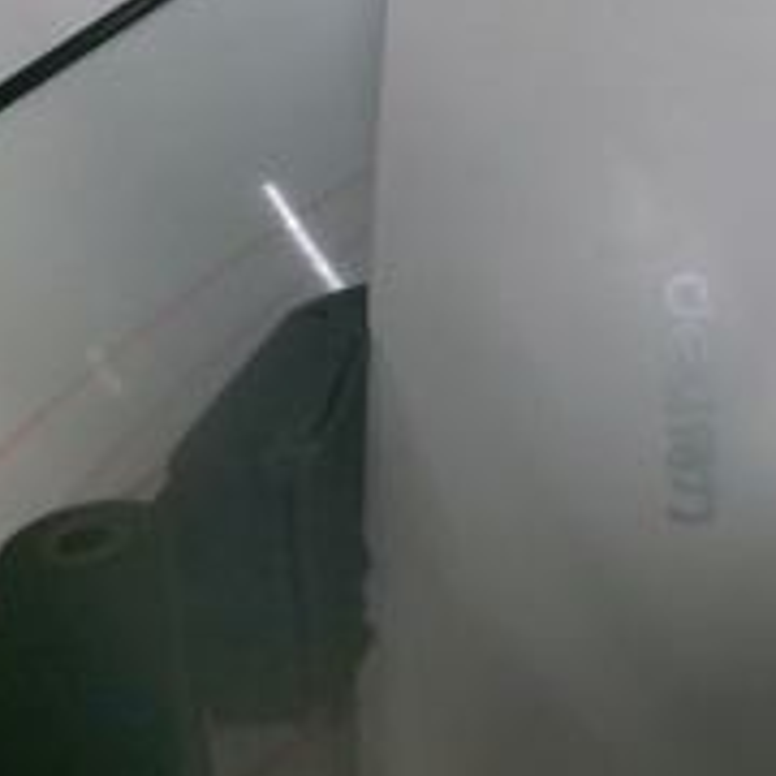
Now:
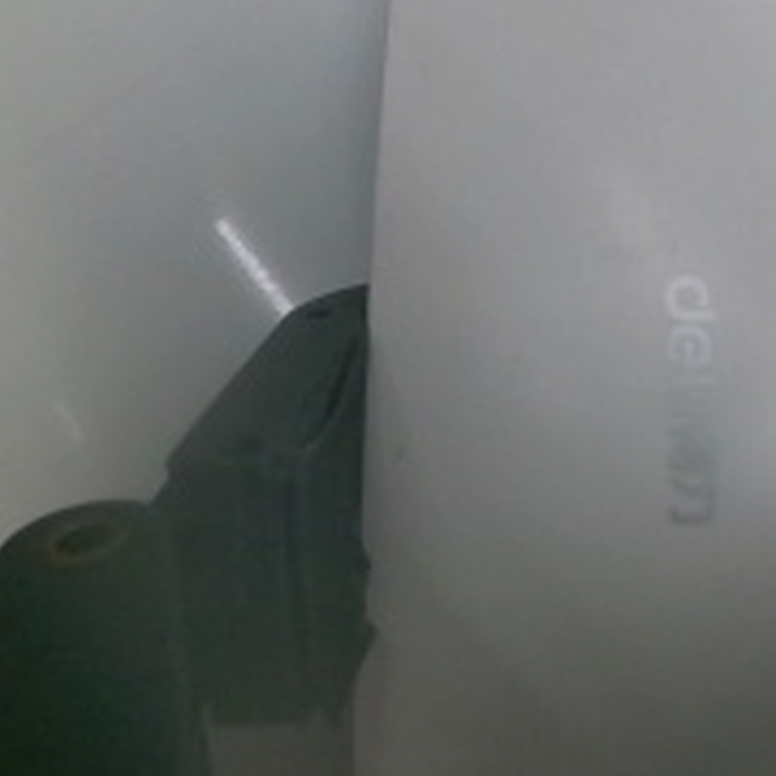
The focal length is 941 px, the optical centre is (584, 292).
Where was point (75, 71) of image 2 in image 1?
[307, 148]
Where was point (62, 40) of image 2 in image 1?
[295, 116]
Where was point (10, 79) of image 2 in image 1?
[243, 154]
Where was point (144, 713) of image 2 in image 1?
on the gripper
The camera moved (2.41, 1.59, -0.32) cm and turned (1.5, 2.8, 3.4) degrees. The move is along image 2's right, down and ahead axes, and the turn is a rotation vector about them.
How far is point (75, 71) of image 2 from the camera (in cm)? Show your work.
In image 1: (307, 148)
Lens distortion: small
Without the rotation = (307, 148) rotated by (-1.5, -2.8, -3.4) degrees = (250, 189)
Parallax in x = 250 − 75 = 175 px
Pixels from centre = 250 − 584 = -334 px
Depth = (focal length × move right − pixels from centre × move ahead) / parallax = (941 × 2.41 − (-334) × (-0.32)) / 175 = (2267.81 − 106.88) / 175 = 2160.93 / 175 = 12.3 cm
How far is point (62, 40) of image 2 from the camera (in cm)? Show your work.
In image 1: (295, 116)
Lens distortion: small
Without the rotation = (295, 116) rotated by (-1.5, -2.8, -3.4) degrees = (236, 158)
Parallax in x = 236 − 62 = 174 px
Pixels from centre = 236 − 584 = -348 px
Depth = (focal length × move right − pixels from centre × move ahead) / parallax = (941 × 2.41 − (-348) × (-0.32)) / 174 = (2267.81 − 111.36) / 174 = 2156.45 / 174 = 12.4 cm
